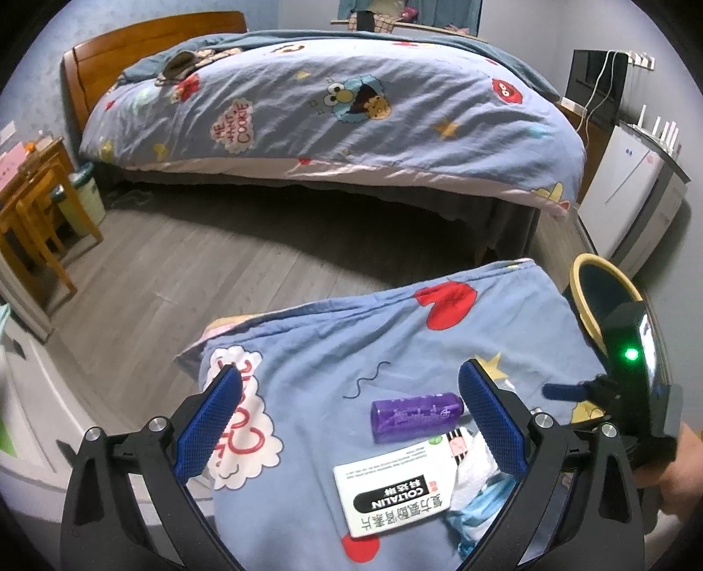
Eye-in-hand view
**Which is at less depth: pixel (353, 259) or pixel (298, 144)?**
pixel (298, 144)

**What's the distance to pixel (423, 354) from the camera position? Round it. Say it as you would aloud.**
twenty-nine centimetres

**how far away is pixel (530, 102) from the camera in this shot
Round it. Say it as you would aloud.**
thirty-six centimetres

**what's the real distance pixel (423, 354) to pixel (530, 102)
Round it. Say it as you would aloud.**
fifty-five centimetres

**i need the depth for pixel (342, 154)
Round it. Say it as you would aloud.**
fifty-four centimetres

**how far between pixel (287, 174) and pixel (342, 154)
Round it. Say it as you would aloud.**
fifteen centimetres

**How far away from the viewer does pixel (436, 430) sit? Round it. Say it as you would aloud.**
twenty-two centimetres

